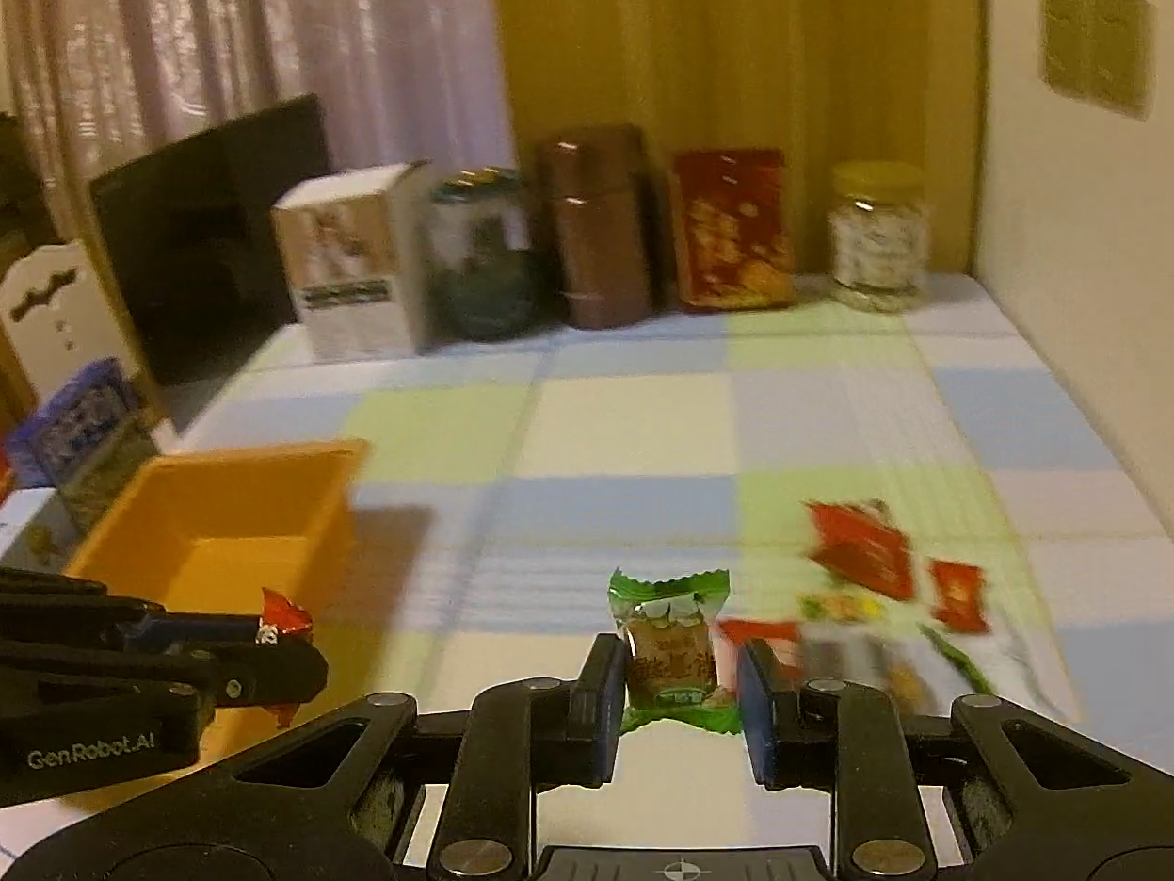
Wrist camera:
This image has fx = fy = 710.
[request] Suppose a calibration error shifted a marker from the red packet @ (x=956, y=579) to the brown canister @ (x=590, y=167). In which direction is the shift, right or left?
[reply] left
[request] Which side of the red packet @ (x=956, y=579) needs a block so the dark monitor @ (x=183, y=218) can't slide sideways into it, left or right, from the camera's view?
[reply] left
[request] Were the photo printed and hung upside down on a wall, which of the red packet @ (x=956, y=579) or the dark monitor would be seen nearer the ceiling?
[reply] the red packet
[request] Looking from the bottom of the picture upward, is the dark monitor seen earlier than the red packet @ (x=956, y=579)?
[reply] no
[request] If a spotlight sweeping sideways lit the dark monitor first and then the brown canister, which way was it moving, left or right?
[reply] right
